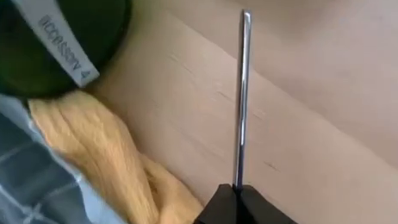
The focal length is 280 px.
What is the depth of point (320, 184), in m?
0.143
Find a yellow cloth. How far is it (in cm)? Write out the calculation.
Pixel: (109, 159)
Edge pixels: (90, 182), (133, 141)
Size in pixels = sqrt((133 - 90)^2 + (182 - 141)^2) = 59 px
Real size ≈ 3.0 cm
Distance = focal length * real size / size in pixels = 280 * 3.0 / 59 = 14.2 cm
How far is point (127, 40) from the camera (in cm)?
15.4
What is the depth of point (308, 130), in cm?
14.0
